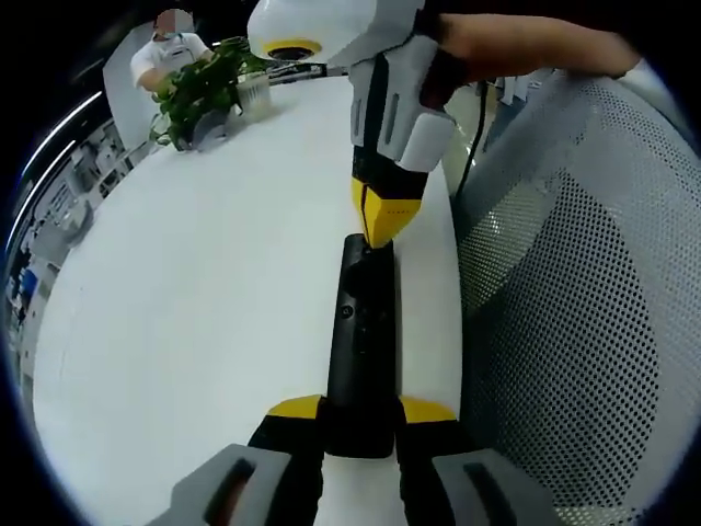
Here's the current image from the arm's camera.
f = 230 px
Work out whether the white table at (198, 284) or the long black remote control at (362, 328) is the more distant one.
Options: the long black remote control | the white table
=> the white table
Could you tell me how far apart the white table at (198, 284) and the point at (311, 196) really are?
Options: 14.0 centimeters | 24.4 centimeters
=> 14.0 centimeters
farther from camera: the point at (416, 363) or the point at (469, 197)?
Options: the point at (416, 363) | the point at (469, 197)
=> the point at (469, 197)
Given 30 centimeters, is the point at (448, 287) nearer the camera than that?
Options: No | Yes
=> Yes
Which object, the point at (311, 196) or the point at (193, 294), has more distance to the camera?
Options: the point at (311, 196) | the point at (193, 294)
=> the point at (311, 196)
